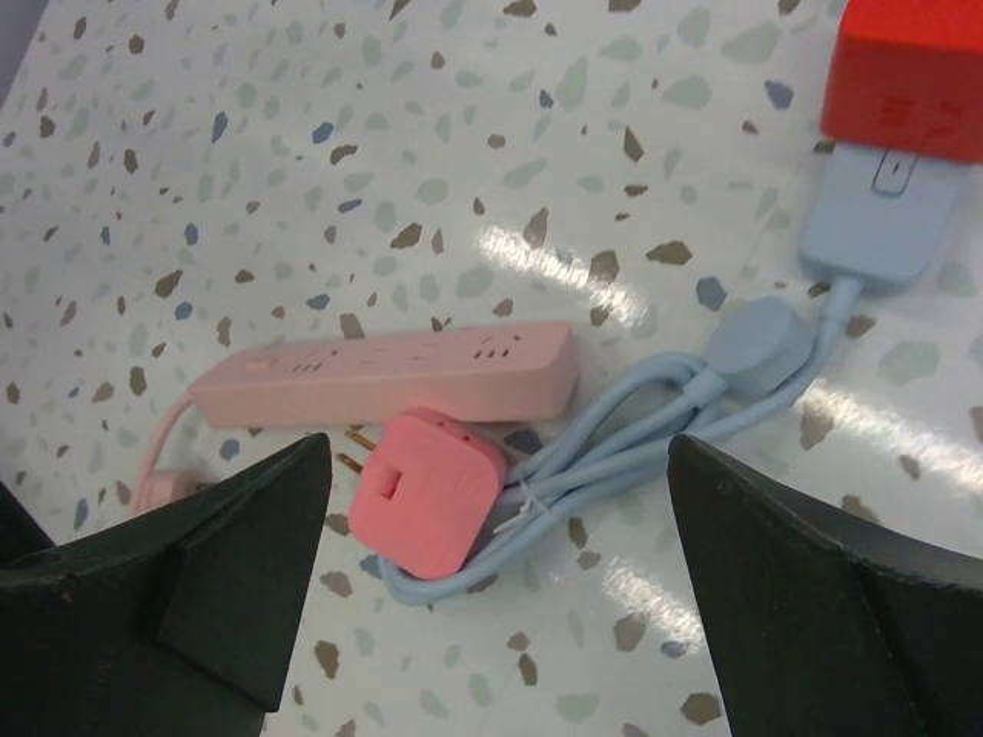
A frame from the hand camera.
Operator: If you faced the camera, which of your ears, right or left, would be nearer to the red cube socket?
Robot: Left.
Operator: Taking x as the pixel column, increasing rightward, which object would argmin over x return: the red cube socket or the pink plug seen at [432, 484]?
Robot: The pink plug.
